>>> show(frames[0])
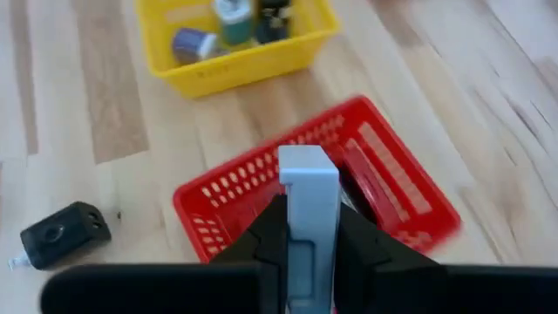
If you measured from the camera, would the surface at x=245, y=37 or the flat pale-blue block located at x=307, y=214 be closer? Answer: the flat pale-blue block located at x=307, y=214
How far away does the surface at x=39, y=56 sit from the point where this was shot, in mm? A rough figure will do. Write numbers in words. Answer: two hundred seventy-four millimetres
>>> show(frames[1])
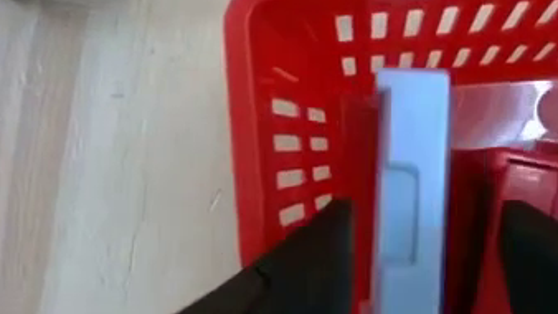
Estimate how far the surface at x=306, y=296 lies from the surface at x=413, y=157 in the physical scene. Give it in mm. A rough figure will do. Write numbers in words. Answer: forty-six millimetres
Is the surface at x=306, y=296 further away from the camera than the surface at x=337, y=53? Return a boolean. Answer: false
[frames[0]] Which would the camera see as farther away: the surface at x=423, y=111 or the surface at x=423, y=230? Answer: the surface at x=423, y=111
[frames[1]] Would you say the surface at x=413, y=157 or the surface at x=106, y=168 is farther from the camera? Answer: the surface at x=106, y=168
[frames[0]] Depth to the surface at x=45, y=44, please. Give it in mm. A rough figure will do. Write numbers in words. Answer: two hundred seventy-nine millimetres
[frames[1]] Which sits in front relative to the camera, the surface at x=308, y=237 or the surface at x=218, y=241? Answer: the surface at x=308, y=237
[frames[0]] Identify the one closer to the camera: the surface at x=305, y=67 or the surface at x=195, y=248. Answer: the surface at x=195, y=248
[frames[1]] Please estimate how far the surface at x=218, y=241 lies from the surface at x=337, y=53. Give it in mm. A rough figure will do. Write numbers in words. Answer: sixty-six millimetres
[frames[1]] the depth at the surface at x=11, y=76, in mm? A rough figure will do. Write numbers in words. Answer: one hundred fifty-nine millimetres
